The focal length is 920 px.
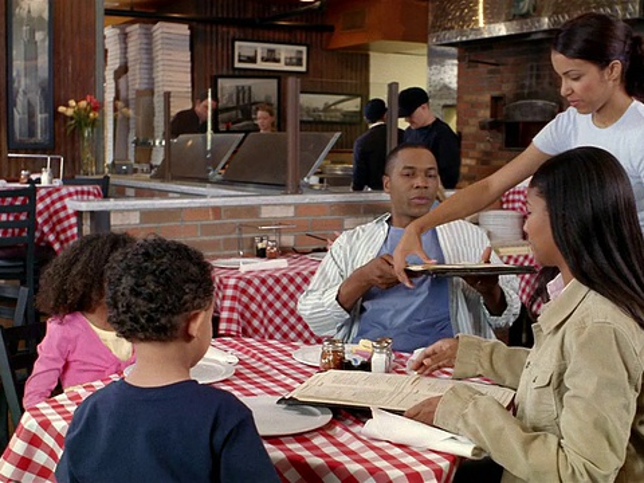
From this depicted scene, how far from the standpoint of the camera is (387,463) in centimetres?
155

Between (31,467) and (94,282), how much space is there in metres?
0.86

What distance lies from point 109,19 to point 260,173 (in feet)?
31.1

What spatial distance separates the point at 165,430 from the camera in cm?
143

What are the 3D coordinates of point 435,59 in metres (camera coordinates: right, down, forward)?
(1.54, -2.47, 12.51)

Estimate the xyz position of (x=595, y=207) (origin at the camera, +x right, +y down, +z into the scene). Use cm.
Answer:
(49, -6, 164)

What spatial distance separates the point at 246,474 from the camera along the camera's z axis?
1.42 m

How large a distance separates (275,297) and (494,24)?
667 centimetres

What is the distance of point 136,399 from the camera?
1460mm

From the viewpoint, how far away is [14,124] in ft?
28.2

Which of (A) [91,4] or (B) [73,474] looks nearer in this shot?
(B) [73,474]

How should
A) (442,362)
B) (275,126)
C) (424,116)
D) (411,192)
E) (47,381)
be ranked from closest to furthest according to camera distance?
(442,362) → (47,381) → (411,192) → (424,116) → (275,126)

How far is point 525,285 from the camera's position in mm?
4556

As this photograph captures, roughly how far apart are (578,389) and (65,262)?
1.57 metres

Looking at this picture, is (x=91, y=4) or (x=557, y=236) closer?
(x=557, y=236)

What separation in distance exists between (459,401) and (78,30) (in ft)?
26.6

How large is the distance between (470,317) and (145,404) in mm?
1716

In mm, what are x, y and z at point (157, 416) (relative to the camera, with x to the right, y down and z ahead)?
(-254, 270, 1438)

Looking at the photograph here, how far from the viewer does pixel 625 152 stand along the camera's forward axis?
2.32 m

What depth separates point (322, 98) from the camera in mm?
13882

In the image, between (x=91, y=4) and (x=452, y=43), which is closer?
(x=91, y=4)

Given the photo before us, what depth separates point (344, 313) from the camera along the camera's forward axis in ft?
9.66

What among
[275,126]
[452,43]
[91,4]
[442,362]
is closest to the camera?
[442,362]
